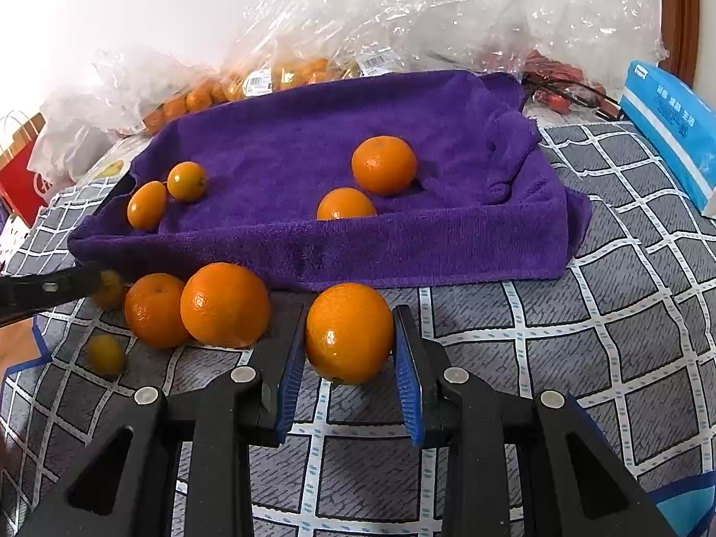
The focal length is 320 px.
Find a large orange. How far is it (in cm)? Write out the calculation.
Location: (349, 331)
Opposite edges: (305, 334), (393, 334)
Apparent span = 393 - 305 = 88 px
Physical span ≈ 2.9 cm
Distance from the camera = focal length × physical span / apparent span = 320 × 2.9 / 88 = 10.5 cm
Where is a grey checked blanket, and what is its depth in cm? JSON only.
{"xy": [607, 321], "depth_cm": 11.2}
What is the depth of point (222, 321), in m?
0.129
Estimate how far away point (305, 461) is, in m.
0.101
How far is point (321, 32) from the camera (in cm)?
35.6
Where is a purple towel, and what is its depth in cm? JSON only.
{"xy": [423, 247], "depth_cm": 14.3}
